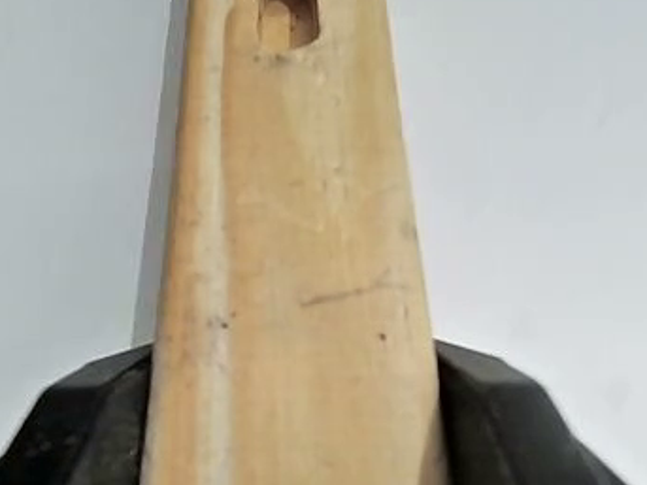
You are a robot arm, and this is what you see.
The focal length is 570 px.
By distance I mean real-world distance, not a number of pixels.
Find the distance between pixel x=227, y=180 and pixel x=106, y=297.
around 1.6 inches
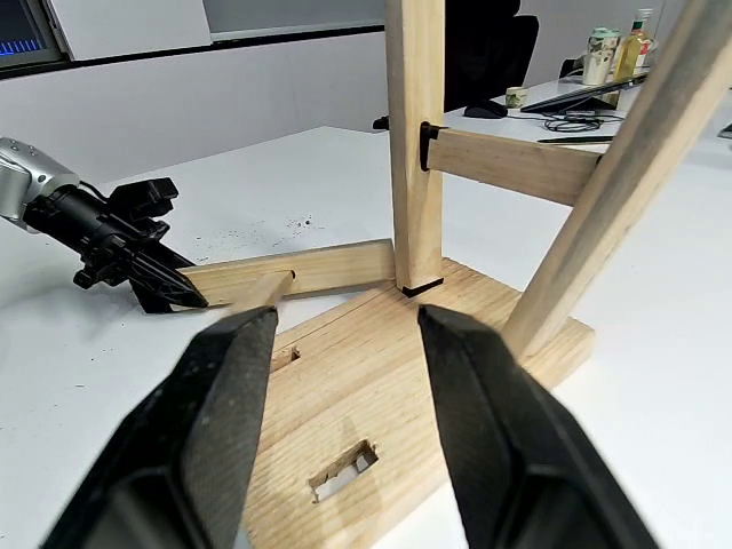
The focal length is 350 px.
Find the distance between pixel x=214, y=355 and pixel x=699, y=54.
around 6.6 inches
